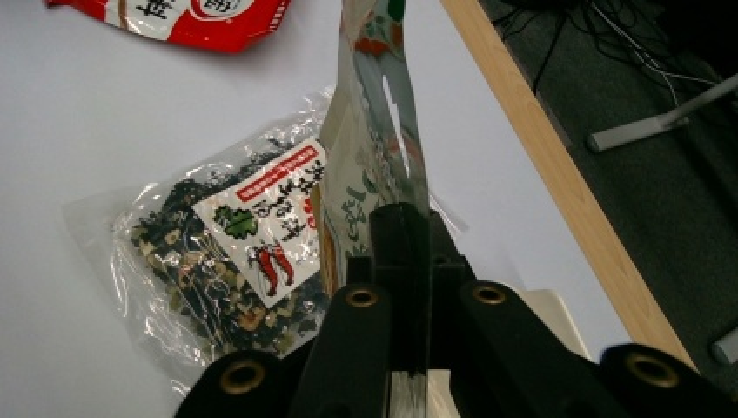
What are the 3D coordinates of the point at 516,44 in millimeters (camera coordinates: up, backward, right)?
(642, -1469, 576)

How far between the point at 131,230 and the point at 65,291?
0.064 m

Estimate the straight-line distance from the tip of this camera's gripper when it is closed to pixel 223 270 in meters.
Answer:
0.212

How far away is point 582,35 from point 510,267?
1.624 metres

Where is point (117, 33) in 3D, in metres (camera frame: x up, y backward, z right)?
(0.165, -0.353, -0.236)

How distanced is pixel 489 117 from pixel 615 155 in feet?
4.112

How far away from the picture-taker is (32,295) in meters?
0.273

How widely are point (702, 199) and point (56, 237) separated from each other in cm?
190.4

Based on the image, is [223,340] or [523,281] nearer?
[223,340]

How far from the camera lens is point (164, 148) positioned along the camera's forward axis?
1.081ft

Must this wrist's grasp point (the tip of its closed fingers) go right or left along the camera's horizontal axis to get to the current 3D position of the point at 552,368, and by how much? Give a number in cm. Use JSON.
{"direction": "right", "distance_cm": 1.7}

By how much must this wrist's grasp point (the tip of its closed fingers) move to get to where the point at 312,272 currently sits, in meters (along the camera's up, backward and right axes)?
(-0.044, -0.189, -0.053)

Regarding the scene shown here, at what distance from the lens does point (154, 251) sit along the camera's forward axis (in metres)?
0.280

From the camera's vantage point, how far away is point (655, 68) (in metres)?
1.608

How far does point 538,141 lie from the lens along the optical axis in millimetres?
456

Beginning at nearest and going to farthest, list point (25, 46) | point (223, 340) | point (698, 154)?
point (223, 340)
point (25, 46)
point (698, 154)

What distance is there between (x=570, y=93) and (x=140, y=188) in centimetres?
155.4

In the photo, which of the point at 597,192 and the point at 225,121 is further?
the point at 597,192

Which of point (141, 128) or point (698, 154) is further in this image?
point (698, 154)

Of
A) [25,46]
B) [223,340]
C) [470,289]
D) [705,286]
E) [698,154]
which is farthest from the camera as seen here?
[698,154]

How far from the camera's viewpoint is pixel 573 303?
0.378 metres

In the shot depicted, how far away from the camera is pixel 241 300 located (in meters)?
0.282

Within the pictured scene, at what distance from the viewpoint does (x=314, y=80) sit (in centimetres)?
38.8

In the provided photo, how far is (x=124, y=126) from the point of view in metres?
0.327

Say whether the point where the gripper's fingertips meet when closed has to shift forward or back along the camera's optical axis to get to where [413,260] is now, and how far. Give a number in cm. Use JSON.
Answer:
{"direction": "back", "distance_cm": 3.2}

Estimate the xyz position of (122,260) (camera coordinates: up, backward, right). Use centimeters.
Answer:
(-3.9, -28.3, -18.5)

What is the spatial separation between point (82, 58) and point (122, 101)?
5.6 centimetres
